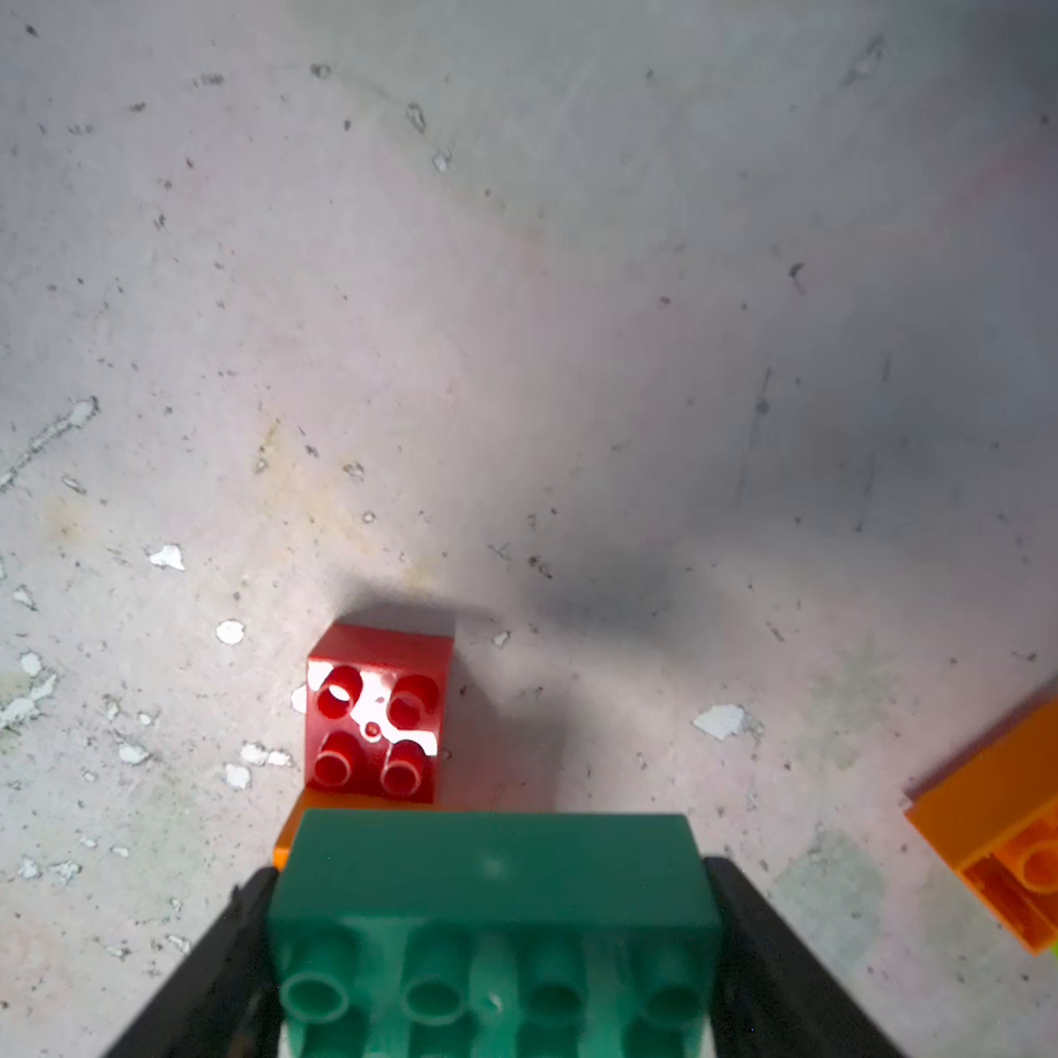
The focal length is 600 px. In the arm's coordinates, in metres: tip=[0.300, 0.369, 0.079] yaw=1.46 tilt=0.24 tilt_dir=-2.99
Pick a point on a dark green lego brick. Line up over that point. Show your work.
Dark green lego brick: at (466, 935)
Going straight down, the gripper lands at: (480, 883)
Offset right in the picture ≈ -0.001 m
Offset up in the picture ≈ 0.008 m, ignoring height (the point only appears below the landing spot because of the viewpoint)
Picture right, in the arm's axes = (cos(yaw), sin(yaw)) = (cos(1.46), sin(1.46)) = (0.111, 0.994)
Picture up, in the arm's axes = (-sin(yaw), cos(yaw)) = (-0.994, 0.111)
Move = offset right × picture right + offset up × picture up = -0.001 × (0.111, 0.994) + 0.008 × (-0.994, 0.111) = (-0.008, 0.000) m
Target = tip + move = (0.300, 0.369) + (-0.008, 0.000) = (0.292, 0.369) m
Length of the move = √((-0.008)² + 0.000²) = 0.008 m
Lined up to begin with (within 0.02 m)? 0.008 < 0.02, so yes
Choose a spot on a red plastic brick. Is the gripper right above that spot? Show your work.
Red plastic brick: at (373, 670)
Going straight down, the gripper lands at: (480, 883)
Offset right in the picture ≈ -0.027 m
Offset up in the picture ≈ 0.015 m
Picture right, in the arm's axes = (cos(yaw), sin(yaw)) = (cos(1.46), sin(1.46)) = (0.111, 0.994)
Picture up, in the arm's axes = (-sin(yaw), cos(yaw)) = (-0.994, 0.111)
Move = offset right × picture right + offset up × picture up = -0.027 × (0.111, 0.994) + 0.015 × (-0.994, 0.111) = (-0.018, -0.025) m
Target = tip + move = (0.300, 0.369) + (-0.018, -0.025) = (0.282, 0.344) m
Length of the move = √((-0.018)² + (-0.025)²) = 0.031 m
Lined up (within 0.02 m)? 0.031 ≥ 0.02, so no
